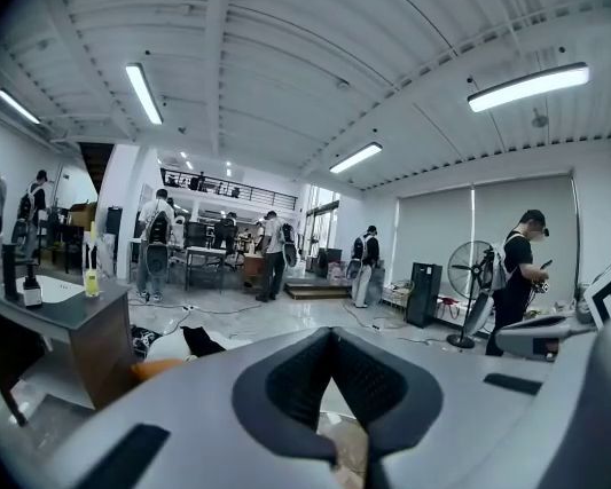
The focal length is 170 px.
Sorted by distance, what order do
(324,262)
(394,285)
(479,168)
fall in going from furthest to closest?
(324,262), (394,285), (479,168)

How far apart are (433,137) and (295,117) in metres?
2.027

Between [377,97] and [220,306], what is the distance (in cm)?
346.2

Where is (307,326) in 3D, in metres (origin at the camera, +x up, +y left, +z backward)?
(-1.101, -0.013, -2.192)

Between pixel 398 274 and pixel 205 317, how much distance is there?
3686 mm

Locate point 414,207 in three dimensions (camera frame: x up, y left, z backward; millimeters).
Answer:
(817, -2363, -3308)

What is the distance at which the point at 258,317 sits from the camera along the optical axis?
2293mm

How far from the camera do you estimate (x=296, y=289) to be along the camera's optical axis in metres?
3.645

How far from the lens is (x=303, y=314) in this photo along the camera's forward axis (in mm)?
2625

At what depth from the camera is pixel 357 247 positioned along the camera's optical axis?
10.595 feet

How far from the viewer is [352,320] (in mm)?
2538

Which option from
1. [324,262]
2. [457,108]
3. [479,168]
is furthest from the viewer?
[324,262]

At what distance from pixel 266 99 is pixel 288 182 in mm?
4144

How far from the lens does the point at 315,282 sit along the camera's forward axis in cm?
413.8

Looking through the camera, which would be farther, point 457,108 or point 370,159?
point 370,159

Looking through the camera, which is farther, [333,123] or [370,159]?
[370,159]

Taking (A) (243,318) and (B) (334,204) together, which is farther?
(B) (334,204)

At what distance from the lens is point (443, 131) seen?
165.4 cm

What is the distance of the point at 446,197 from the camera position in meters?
2.649

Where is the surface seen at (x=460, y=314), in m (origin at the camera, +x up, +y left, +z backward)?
(-1.152, -2.455, -2.041)

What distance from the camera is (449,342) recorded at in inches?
65.10

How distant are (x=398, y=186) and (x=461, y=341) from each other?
3.269 m

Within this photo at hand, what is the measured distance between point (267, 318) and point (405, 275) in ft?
9.570
